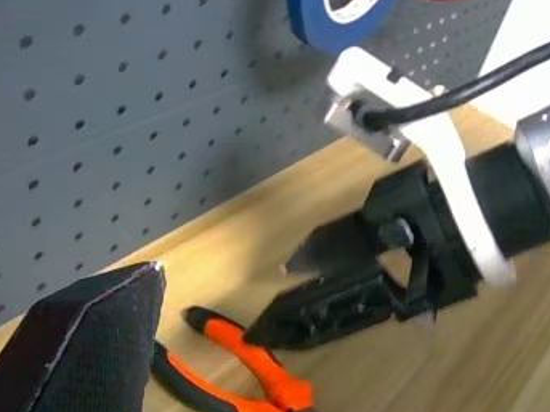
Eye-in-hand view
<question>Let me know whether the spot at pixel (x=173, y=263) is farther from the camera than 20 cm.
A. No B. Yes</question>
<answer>B</answer>
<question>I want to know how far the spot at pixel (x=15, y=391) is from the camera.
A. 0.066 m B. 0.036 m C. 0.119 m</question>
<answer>A</answer>
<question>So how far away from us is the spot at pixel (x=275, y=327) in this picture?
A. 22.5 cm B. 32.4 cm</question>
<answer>B</answer>
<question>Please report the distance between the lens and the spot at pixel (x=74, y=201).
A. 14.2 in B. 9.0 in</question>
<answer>A</answer>
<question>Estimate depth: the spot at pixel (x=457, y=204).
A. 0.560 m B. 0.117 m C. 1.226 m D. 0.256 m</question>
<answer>D</answer>
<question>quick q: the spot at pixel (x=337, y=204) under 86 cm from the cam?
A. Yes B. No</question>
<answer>A</answer>
